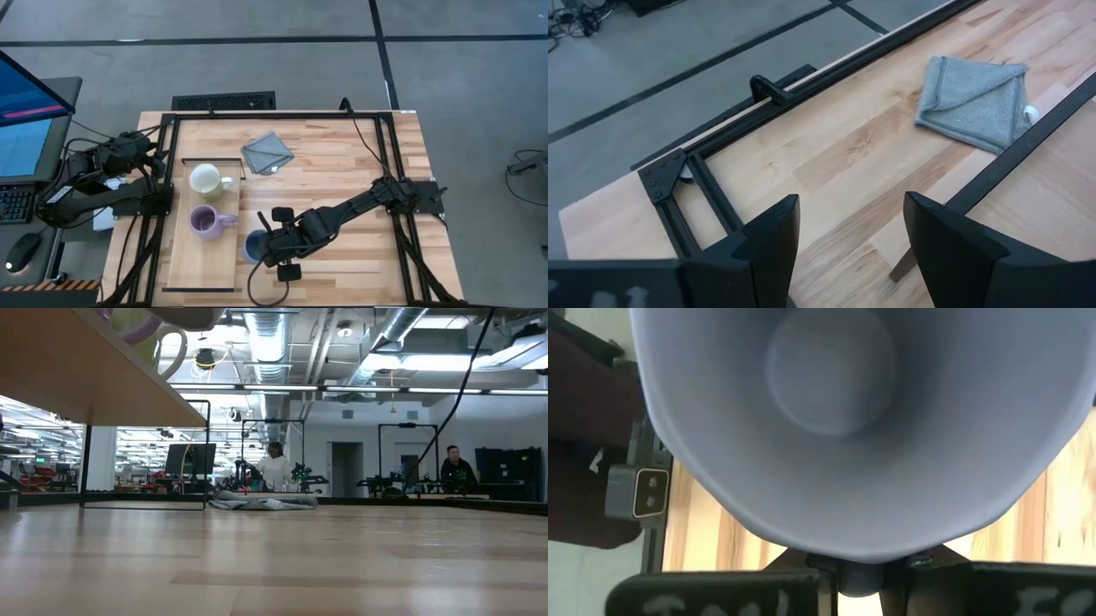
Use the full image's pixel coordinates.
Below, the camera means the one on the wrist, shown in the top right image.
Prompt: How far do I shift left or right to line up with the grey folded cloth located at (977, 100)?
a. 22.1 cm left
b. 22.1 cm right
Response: b

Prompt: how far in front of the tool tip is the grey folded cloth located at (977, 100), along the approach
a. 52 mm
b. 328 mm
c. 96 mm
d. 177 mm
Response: b

